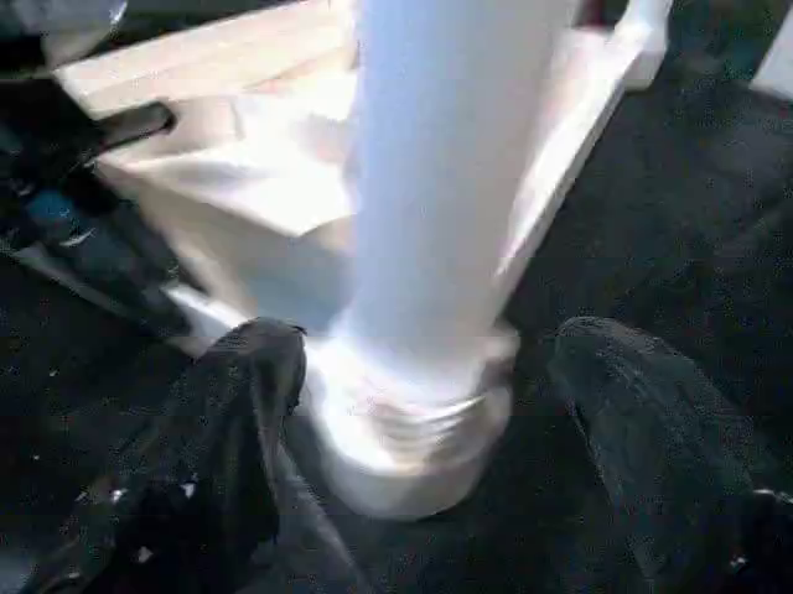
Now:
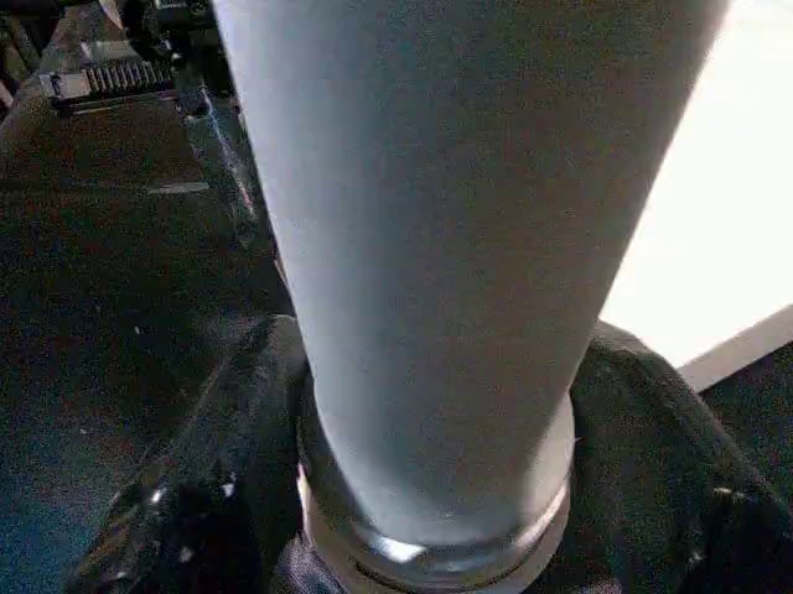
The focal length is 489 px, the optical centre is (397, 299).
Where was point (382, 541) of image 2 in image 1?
[332, 434]
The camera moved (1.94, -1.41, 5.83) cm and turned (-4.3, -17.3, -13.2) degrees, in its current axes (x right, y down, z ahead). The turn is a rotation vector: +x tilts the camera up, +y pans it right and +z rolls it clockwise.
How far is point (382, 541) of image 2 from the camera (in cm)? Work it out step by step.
Same point in image 1: (332, 434)
Lens distortion: small
Corrected for the turn = (332, 434) rotated by (4.3, 17.3, 13.2) degrees = (455, 394)
Parallax in y = 394 − 541 = -147 px
Pixels from centre = 394 − 299 = 95 px
Depth = (focal length × move down − pixels from centre × move ahead) ÷ parallax = (489 × (-1.41) − 95 × 5.83) ÷ (-147) = (-689.49 − 553.85) ÷ (-147) = -1243.34 ÷ (-147) = 8.5 cm
